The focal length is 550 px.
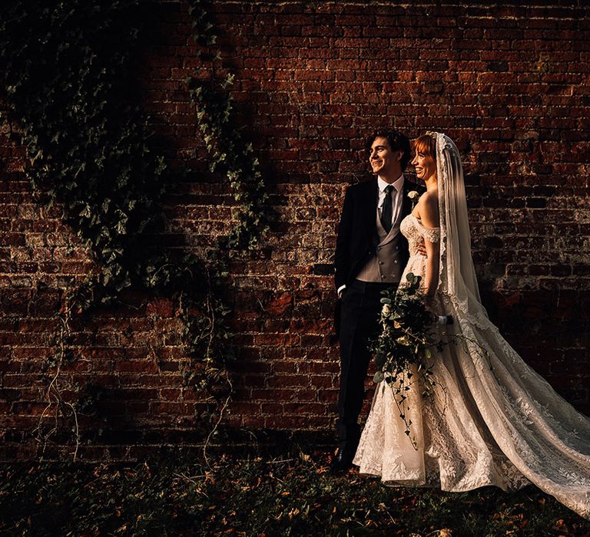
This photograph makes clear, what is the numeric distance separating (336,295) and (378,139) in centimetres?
121

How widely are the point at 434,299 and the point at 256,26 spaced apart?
2.47 meters

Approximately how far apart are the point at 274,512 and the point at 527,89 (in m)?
3.58

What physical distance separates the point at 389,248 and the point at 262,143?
1.33 m

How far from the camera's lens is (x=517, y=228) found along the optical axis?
13.9 ft

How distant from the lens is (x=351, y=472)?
3.76 meters

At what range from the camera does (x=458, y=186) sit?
11.6 feet

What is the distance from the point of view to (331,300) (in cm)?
423

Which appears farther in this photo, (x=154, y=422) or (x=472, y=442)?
(x=154, y=422)

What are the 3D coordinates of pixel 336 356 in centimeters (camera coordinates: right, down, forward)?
(33, 68, 425)

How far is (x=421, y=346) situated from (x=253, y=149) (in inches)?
77.3

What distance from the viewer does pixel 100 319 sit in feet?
13.9

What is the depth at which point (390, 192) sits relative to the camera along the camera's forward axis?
379 centimetres

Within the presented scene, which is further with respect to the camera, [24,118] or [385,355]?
[24,118]

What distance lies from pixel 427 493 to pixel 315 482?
2.43 feet

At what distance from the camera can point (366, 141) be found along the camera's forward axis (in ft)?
13.7

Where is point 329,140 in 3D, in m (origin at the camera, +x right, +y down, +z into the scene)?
(0.27, -0.99, 4.22)

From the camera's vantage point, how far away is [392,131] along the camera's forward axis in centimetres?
386

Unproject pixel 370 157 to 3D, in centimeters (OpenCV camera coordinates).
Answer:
(53, -78, 385)

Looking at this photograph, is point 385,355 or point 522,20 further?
point 522,20

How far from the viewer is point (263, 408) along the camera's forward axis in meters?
4.26
